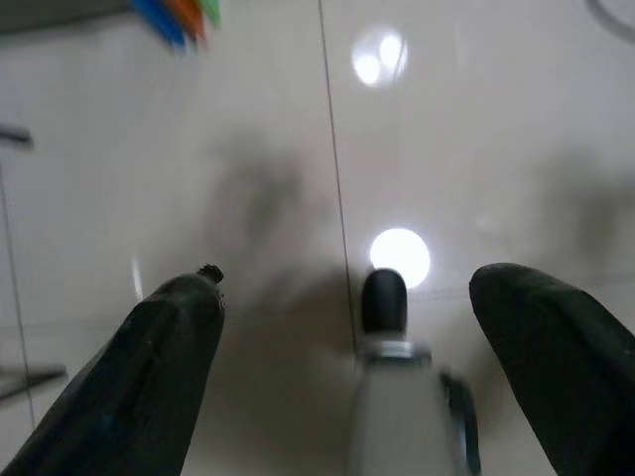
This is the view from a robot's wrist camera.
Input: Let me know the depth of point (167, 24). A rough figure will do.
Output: About 22in
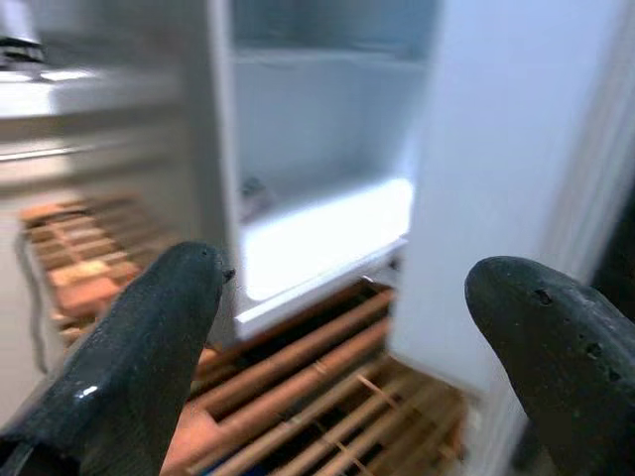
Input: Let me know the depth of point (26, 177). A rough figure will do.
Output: About 21in
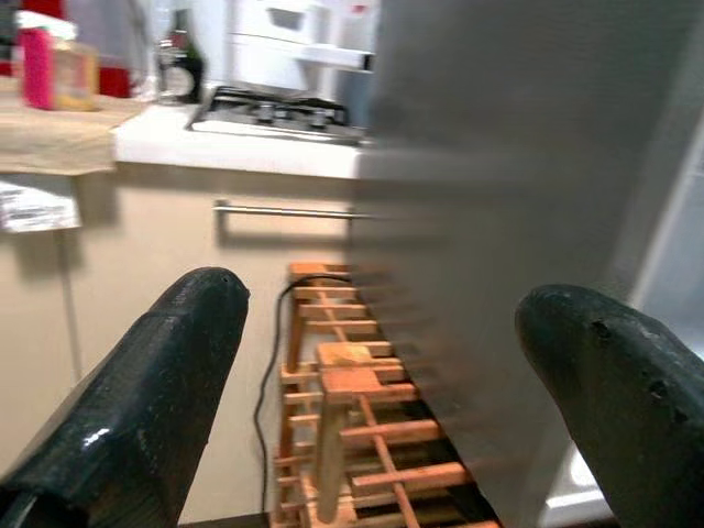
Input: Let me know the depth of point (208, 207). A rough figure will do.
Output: About 23in
